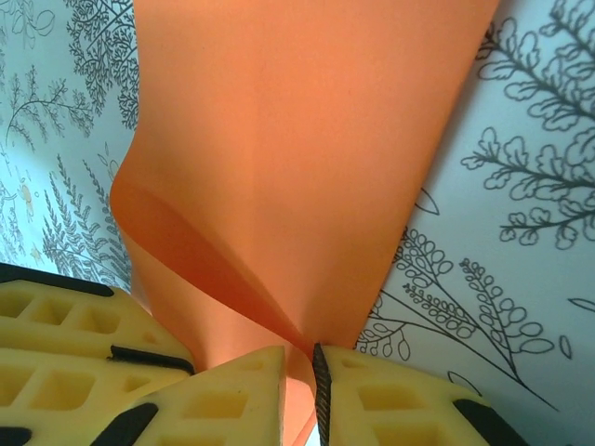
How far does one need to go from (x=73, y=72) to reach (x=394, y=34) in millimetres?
134

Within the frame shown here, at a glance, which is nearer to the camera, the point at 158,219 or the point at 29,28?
the point at 158,219

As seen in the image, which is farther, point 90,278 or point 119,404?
point 90,278

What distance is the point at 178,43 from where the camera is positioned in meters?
0.092

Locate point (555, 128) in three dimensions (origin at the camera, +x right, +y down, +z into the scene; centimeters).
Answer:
(3.6, -1.3, 5.1)

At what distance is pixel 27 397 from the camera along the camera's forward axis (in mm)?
75

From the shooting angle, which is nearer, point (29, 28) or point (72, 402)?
point (72, 402)

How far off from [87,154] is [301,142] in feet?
0.378

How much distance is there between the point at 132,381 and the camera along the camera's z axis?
0.289ft

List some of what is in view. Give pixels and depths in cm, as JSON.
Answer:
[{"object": "paper", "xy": [297, 139], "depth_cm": 7.8}]

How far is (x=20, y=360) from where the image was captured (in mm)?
82

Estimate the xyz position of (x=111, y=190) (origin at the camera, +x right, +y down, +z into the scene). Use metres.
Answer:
(-0.069, -0.012, 0.131)

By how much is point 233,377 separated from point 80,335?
5.0 cm

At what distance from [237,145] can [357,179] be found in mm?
34

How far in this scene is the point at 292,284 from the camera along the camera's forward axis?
9.1 cm

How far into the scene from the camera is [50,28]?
14.2 cm

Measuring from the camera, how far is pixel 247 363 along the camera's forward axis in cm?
7.9

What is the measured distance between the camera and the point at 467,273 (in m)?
0.064
